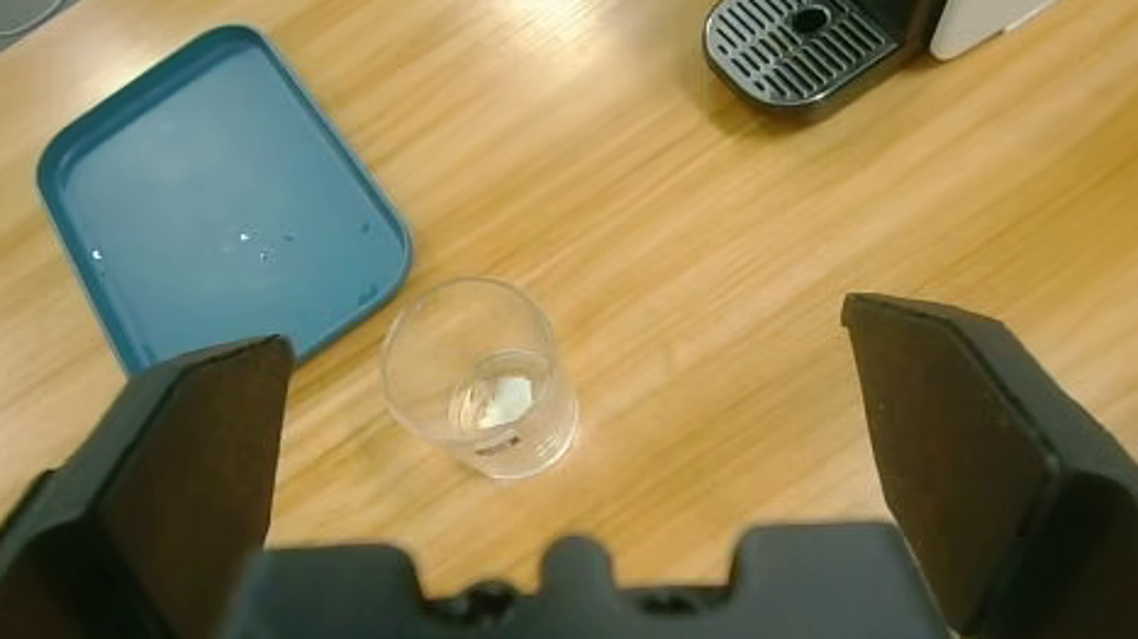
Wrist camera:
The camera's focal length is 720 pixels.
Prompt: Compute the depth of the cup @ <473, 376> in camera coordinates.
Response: Its depth is about 367 millimetres.

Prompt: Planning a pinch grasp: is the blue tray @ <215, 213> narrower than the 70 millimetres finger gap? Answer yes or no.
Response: No

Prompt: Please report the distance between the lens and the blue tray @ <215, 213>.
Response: It's about 428 millimetres away.

